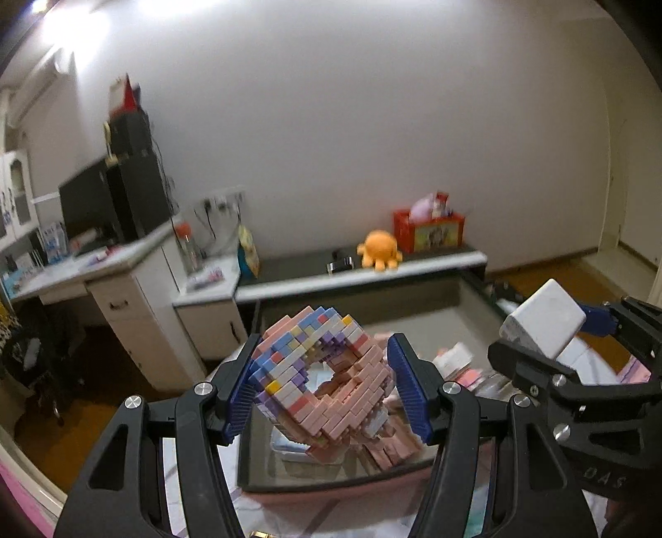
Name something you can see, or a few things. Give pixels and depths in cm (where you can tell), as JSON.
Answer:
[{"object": "pink-sided storage box", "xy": [303, 492]}, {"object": "orange plush", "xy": [380, 250], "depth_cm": 105.4}, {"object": "white box", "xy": [542, 327]}, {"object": "red toy crate", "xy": [428, 230], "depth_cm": 111.9}]

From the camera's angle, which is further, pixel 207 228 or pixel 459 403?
pixel 207 228

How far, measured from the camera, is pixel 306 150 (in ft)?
3.627

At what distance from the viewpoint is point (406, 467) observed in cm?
12.1

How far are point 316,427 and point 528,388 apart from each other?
87mm

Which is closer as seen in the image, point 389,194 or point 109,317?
point 109,317

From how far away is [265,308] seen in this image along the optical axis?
0.315 m

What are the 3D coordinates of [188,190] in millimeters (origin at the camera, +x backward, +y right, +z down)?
(-1115, -693, -416)

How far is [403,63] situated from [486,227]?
110.6 cm

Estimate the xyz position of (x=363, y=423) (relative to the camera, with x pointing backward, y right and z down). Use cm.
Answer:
(-8.1, 1.4, 5.5)

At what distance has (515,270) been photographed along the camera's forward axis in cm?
156.2

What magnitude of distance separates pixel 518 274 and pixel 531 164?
827 mm

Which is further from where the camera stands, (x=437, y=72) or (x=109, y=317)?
(x=437, y=72)

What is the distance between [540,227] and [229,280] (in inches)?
85.01

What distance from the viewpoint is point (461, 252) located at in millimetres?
1121

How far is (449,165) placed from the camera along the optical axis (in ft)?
3.922

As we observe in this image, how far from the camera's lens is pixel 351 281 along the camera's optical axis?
39.85 inches

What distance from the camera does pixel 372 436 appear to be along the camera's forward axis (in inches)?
3.19
